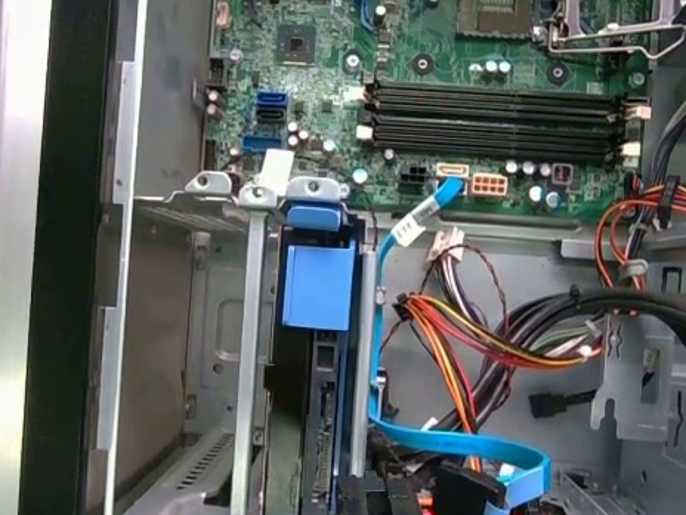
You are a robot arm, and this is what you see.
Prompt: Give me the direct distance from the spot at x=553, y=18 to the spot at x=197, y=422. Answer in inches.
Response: 12.0

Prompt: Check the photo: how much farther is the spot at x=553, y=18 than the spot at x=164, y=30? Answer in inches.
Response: 2.0

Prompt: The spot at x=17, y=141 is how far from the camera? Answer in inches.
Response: 14.0

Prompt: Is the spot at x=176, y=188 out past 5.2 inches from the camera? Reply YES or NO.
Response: YES

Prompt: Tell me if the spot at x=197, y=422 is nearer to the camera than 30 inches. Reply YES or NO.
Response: YES

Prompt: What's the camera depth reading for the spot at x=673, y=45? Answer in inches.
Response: 12.1

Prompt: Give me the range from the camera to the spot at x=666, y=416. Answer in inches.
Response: 11.0

